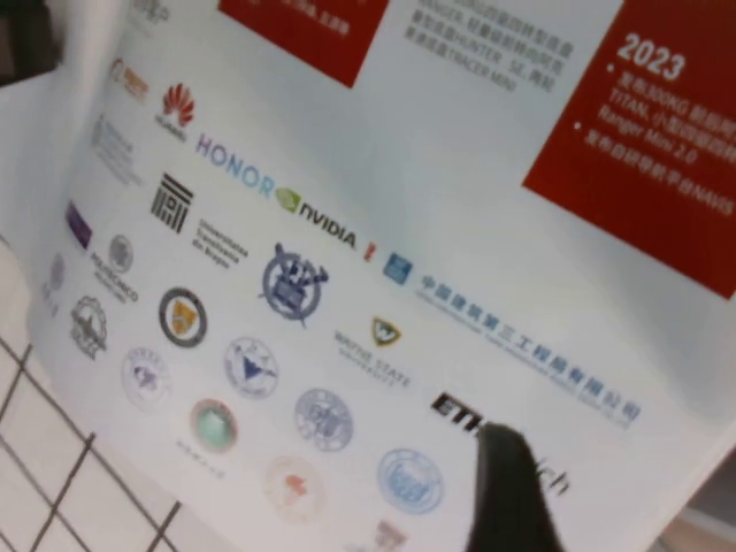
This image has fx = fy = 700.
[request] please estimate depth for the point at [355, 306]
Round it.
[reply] Approx. 19 cm.
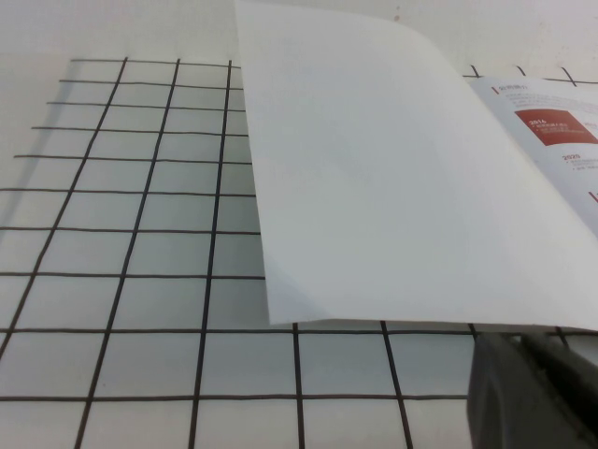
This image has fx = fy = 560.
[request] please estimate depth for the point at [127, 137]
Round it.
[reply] Approx. 41 cm.
